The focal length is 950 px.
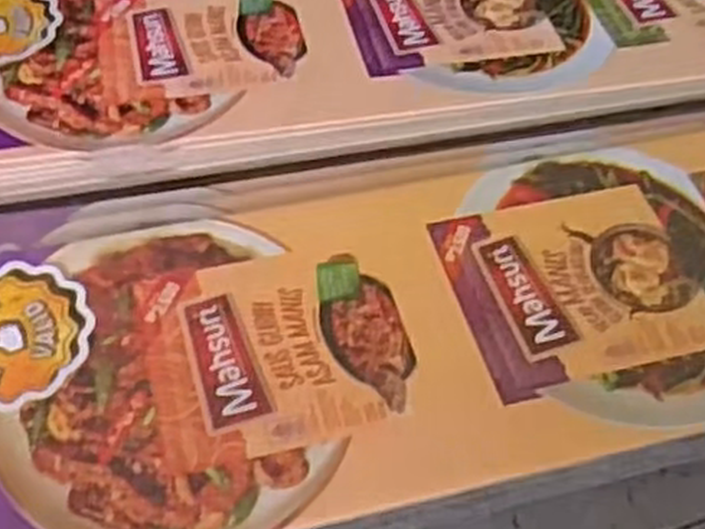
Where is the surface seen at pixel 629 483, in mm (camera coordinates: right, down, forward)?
(89, 71, 317)

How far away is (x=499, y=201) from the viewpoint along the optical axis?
368 millimetres

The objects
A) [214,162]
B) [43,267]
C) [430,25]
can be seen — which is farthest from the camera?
[430,25]

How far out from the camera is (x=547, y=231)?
36.0 centimetres

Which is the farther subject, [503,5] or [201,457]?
[503,5]

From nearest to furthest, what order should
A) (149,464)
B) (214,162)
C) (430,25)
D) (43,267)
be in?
(149,464), (43,267), (214,162), (430,25)

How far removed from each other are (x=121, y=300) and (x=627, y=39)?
0.244 meters

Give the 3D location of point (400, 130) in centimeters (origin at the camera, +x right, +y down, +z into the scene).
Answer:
(1.9, -5.4, 38.2)

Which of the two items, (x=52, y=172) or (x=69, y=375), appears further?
(x=52, y=172)

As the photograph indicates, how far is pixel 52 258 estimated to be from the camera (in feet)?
1.102

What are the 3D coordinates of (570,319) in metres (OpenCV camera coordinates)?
(0.076, 0.019, 0.337)

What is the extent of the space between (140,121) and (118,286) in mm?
73

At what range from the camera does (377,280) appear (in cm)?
34.2

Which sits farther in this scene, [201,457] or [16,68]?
[16,68]

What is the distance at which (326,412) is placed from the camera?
0.310 m

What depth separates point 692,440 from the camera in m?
0.315

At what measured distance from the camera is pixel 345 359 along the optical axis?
322 mm

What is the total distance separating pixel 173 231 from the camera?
34.8 centimetres

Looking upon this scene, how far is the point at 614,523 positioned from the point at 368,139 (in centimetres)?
16.8

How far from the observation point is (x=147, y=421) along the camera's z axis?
0.303m

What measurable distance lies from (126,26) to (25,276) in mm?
134

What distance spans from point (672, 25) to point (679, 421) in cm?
19.2

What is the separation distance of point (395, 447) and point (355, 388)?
2.4 cm
